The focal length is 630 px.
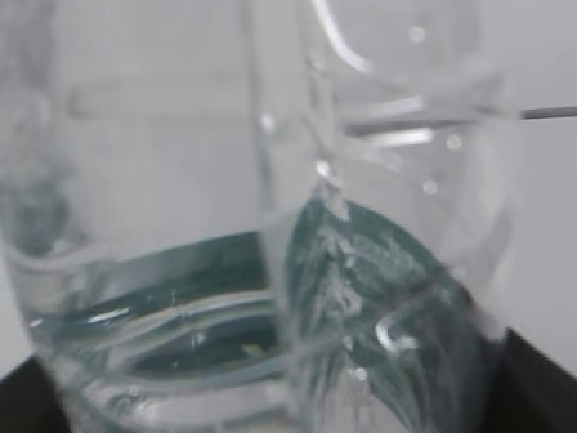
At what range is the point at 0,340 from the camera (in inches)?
11.54

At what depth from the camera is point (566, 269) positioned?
0.29 metres

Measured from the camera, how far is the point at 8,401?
7.9 centimetres

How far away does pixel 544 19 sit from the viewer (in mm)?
291
